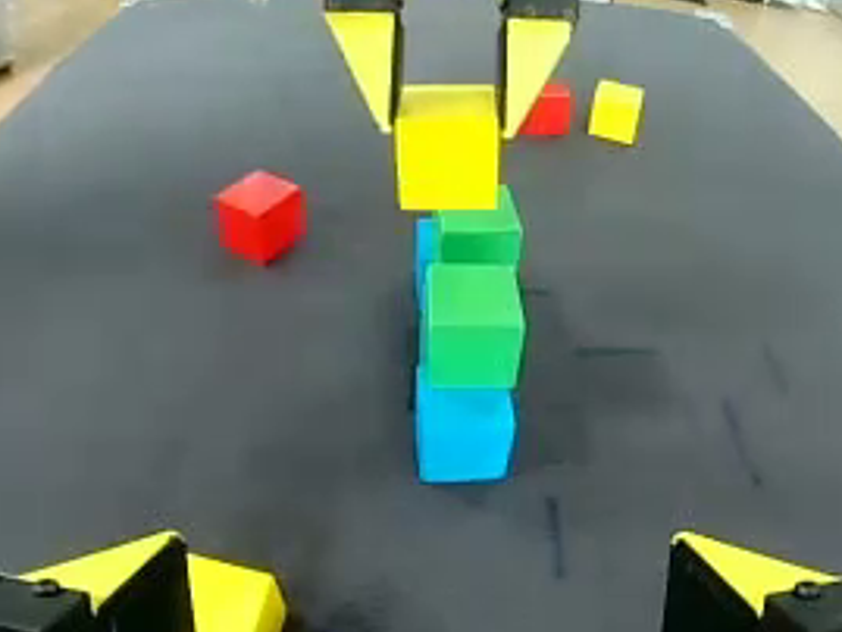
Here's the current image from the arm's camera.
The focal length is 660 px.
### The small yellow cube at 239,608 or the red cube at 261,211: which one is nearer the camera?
the small yellow cube

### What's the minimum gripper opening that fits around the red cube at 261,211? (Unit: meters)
roughly 0.043 m

